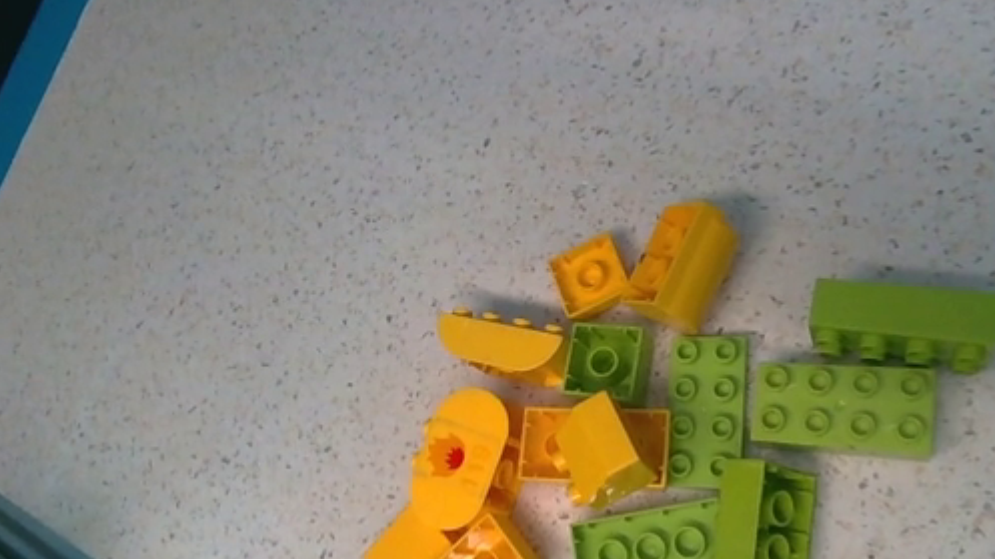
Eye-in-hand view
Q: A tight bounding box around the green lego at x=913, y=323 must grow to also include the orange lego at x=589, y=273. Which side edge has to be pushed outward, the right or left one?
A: left
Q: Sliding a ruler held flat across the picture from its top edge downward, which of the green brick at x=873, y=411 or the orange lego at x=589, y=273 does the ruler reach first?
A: the orange lego
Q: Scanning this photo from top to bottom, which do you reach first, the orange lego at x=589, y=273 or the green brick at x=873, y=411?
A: the orange lego
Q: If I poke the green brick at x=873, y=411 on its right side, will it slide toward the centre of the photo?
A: yes
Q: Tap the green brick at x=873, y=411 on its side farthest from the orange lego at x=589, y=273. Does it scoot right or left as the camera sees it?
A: left
